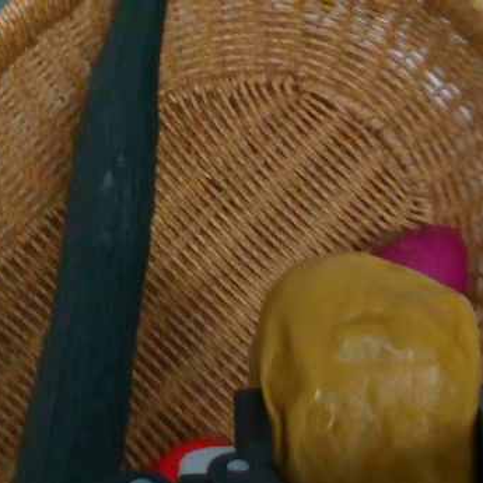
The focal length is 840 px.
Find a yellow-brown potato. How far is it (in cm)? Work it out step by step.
Location: (374, 391)
Endpoints: (263, 394), (478, 394)
Apparent span = 478 - 263 = 215 px
True span ~ 4.3 cm
Distance = focal length * true span / apparent span = 840 * 4.3 / 215 = 16.8 cm
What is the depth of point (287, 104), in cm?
42.3
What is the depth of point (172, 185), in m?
0.42
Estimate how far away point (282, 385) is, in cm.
17.0
